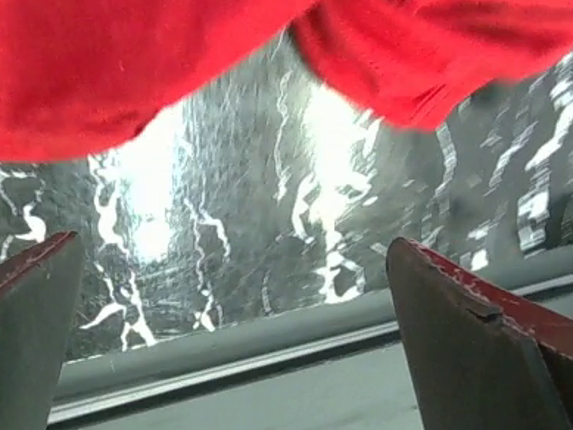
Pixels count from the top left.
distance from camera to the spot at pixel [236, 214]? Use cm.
30.5
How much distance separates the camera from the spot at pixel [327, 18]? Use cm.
26.5
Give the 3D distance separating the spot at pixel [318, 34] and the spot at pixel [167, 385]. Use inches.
8.3
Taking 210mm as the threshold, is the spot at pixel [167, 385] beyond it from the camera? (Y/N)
Y
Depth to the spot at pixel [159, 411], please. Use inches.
13.1
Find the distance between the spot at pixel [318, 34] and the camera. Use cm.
27.5
